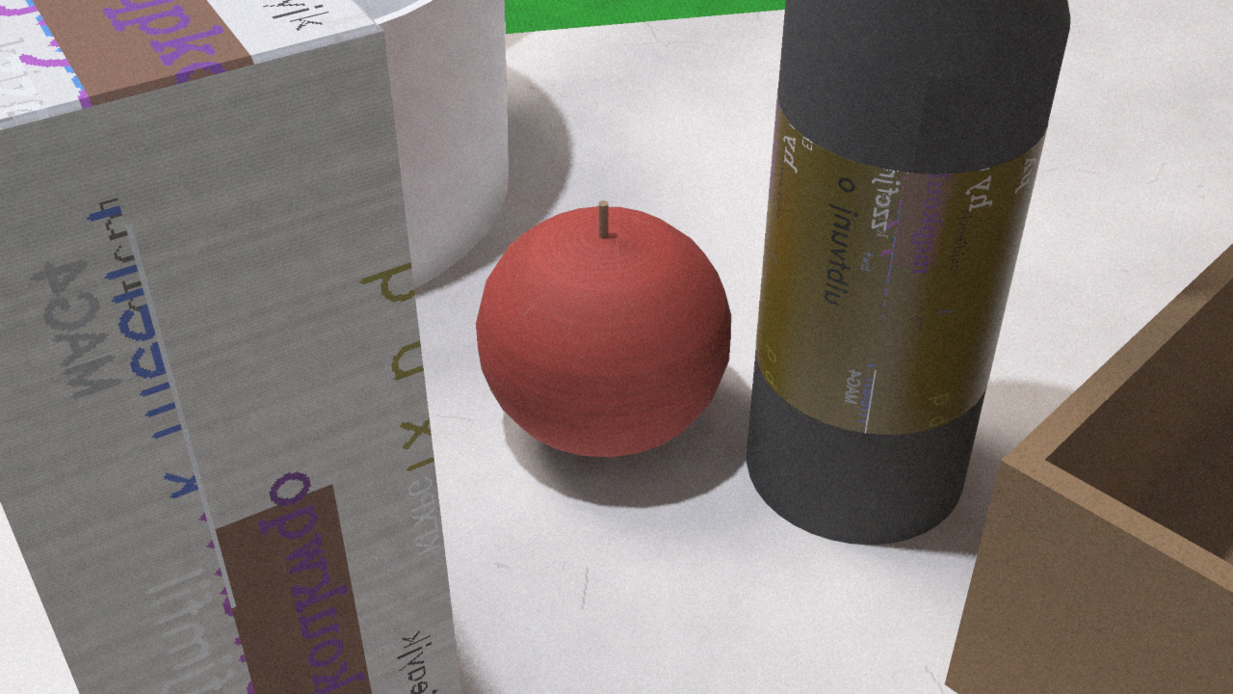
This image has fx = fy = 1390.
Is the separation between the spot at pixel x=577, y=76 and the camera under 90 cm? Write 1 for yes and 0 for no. 1
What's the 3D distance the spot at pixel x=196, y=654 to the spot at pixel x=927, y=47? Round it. Approximately 17 cm
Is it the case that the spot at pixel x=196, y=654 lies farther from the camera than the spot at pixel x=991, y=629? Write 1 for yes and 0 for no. 0
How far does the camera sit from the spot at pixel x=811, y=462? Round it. Approximately 35 cm
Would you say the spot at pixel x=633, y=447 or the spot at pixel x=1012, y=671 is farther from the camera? The spot at pixel x=633, y=447
